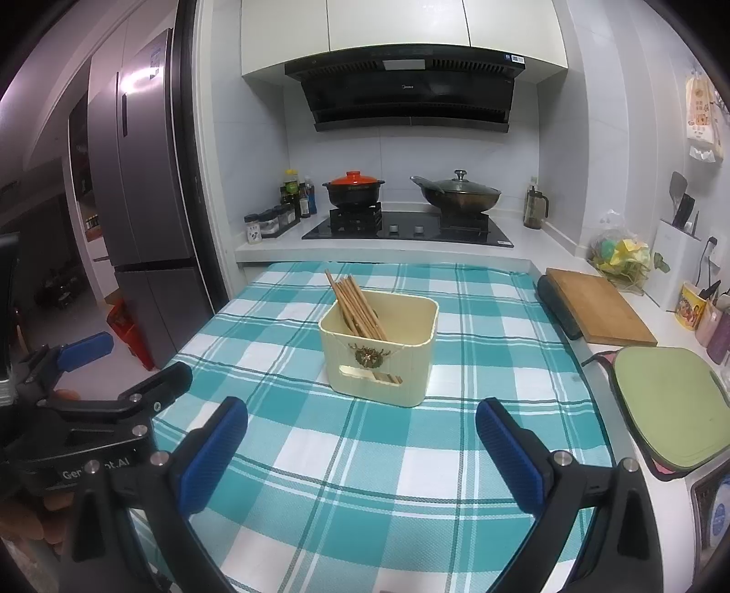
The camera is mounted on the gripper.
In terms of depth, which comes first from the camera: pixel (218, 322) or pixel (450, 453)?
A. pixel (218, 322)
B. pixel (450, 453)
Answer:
B.
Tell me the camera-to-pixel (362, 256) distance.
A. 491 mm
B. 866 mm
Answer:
B.
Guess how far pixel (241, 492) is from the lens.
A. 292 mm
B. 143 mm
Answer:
A.
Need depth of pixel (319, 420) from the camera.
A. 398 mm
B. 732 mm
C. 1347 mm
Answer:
A.
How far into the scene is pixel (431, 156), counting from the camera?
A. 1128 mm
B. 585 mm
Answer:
A.
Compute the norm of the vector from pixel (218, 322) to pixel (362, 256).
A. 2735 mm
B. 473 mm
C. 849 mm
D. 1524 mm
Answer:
B.
